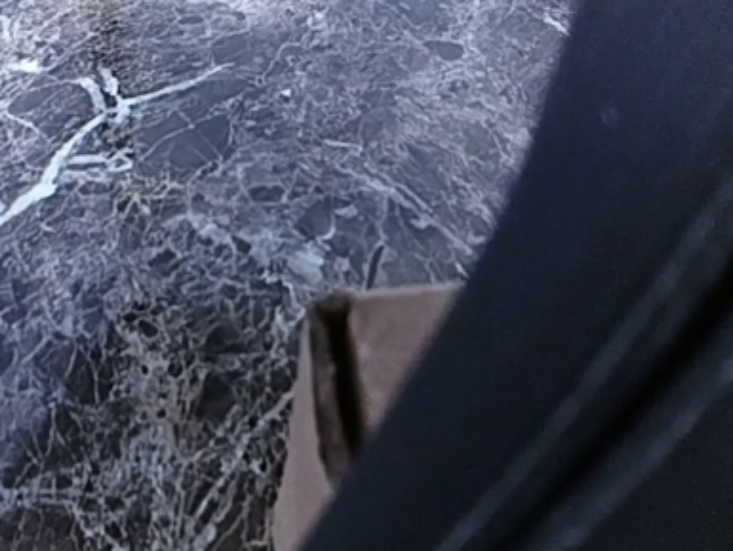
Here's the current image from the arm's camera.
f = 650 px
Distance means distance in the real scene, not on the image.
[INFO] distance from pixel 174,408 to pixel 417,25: 20.1 cm.
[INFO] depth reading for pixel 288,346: 16.3 cm.
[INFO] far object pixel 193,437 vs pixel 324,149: Pixel 324,149.
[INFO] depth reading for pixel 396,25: 27.0 cm.
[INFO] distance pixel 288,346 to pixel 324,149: 7.6 cm.
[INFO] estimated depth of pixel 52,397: 14.1 cm.
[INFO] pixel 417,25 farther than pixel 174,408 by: 12.7 cm.
